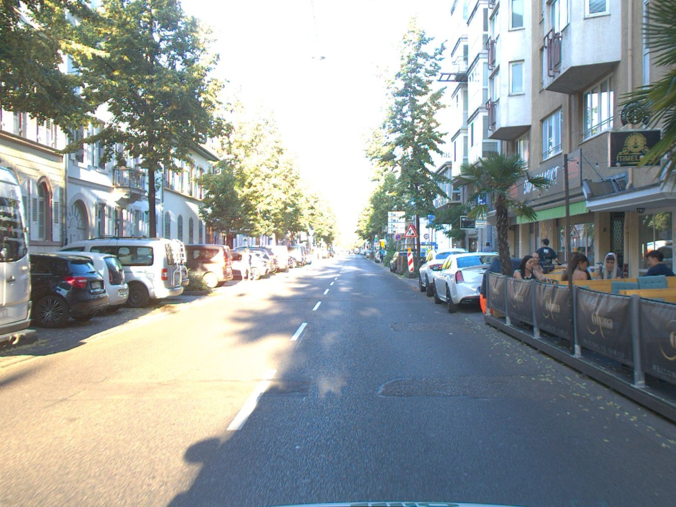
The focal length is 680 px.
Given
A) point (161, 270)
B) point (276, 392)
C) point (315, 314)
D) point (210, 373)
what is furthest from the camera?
point (161, 270)

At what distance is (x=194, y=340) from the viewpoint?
39.8ft

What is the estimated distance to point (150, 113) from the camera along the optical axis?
2697 cm

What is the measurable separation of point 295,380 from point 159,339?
515cm

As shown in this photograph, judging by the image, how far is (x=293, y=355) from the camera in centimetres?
1018

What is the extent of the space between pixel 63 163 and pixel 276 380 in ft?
77.9

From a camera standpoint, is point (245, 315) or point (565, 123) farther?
point (565, 123)

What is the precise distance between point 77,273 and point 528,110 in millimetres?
21254

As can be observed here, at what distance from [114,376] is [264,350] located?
264cm

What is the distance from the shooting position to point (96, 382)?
27.7ft

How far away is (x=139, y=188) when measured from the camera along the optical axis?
38701 mm

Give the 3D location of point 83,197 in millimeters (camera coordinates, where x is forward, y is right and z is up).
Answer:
(30909, -11292, 2402)

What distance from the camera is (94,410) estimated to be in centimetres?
683

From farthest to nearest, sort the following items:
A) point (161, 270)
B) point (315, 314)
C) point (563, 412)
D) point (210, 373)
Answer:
point (161, 270) > point (315, 314) > point (210, 373) > point (563, 412)

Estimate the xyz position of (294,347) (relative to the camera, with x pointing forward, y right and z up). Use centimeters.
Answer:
(1112, -70, -146)

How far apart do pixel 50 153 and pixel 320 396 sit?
2350 centimetres

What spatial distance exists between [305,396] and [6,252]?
460cm

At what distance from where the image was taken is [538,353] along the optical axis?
10.3m

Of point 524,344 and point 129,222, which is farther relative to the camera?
point 129,222

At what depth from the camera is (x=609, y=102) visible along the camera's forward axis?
2050cm

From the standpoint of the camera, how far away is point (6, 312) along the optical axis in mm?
9317

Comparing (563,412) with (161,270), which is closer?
(563,412)

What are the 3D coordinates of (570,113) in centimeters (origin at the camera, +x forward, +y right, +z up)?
(2370, 820, 472)
